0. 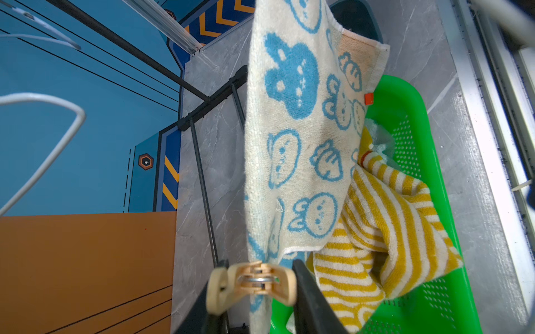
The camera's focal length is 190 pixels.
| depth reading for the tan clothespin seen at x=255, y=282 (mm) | 75 |
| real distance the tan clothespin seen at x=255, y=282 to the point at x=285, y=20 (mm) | 128 |
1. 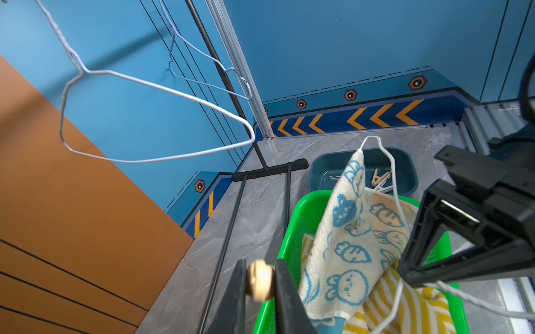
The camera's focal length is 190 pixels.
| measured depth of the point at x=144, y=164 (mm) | 514 |
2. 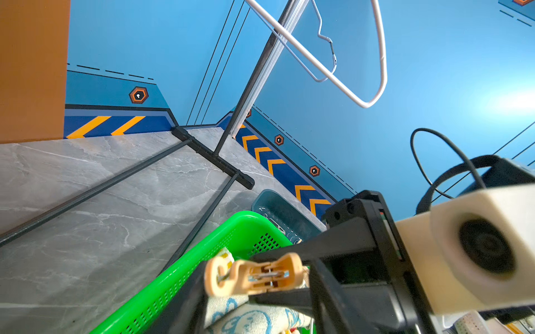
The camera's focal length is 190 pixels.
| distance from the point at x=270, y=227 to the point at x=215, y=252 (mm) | 124 |
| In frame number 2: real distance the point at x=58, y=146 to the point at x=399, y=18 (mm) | 942 |
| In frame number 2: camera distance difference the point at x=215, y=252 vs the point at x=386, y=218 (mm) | 184 |
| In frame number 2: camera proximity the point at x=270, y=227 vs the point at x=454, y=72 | point at x=270, y=227 |
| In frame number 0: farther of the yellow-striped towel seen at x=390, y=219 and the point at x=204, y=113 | point at x=204, y=113 |
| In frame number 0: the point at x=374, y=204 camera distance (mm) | 228 |
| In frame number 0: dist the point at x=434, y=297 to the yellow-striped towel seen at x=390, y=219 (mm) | 136 |
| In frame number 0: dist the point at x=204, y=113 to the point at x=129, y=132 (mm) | 218 |
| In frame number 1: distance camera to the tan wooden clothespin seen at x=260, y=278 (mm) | 78 |
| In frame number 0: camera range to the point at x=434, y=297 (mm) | 244 |
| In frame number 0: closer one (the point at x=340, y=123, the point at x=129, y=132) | point at x=340, y=123 |
